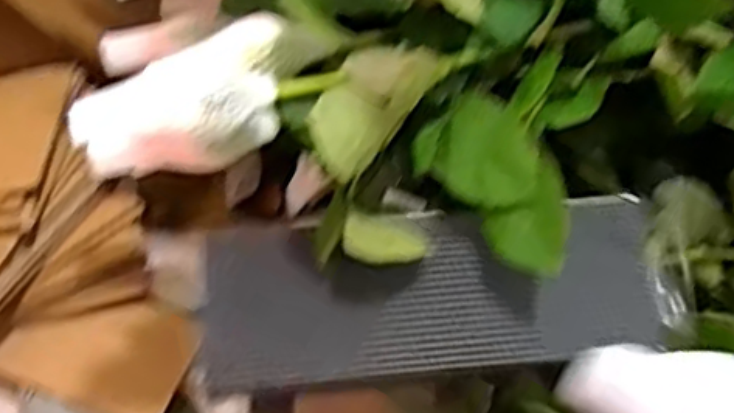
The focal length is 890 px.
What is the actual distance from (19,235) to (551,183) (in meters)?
0.345

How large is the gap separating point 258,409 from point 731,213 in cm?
31.6

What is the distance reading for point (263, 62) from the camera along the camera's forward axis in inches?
15.52

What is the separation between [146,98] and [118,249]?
251 millimetres

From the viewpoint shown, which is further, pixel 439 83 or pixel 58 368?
pixel 58 368

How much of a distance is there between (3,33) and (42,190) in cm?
13.8

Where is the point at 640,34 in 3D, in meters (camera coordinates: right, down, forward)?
(0.129, -0.081, 0.412)

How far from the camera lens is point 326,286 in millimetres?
418

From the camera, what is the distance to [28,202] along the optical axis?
22.28 inches

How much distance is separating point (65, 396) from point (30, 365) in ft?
0.105

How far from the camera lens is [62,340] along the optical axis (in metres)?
0.611

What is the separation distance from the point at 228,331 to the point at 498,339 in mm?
125

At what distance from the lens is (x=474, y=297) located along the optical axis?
16.24 inches

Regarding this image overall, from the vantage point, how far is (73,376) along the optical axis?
0.609 m

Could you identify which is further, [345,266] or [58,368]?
[58,368]

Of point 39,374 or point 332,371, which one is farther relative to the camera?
point 39,374

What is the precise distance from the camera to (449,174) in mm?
405

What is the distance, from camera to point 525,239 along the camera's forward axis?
388mm

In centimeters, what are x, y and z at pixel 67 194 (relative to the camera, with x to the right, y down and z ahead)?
(-19.7, -0.8, 59.6)

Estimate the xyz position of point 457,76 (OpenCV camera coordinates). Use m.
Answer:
(0.042, -0.061, 0.414)

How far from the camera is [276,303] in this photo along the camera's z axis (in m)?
0.418
